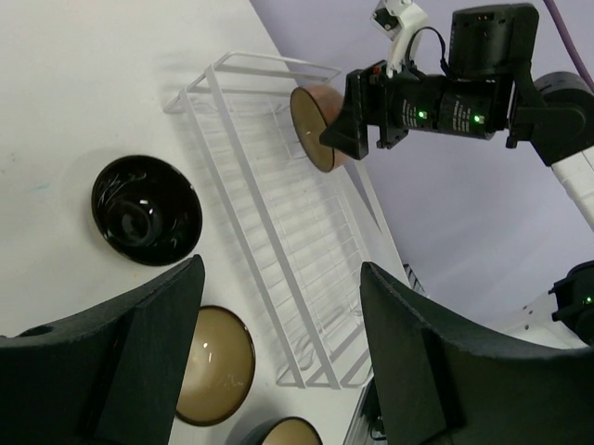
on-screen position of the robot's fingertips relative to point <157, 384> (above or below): above
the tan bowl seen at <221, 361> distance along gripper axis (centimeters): 5.7
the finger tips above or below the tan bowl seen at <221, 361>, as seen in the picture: above
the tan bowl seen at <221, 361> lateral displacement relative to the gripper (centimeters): left: 7.8
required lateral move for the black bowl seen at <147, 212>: left
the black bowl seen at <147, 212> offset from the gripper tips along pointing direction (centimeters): 17.7
